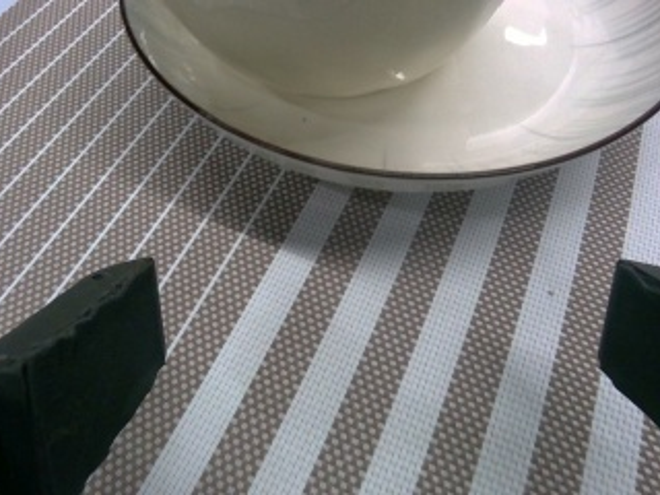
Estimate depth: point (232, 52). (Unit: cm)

11.4 centimetres

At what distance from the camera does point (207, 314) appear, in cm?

12.1 centimetres

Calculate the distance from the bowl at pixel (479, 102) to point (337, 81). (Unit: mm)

53 millimetres

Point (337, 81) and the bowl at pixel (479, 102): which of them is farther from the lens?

the bowl at pixel (479, 102)

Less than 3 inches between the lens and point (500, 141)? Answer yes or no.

no

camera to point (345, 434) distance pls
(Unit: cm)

10.6 centimetres

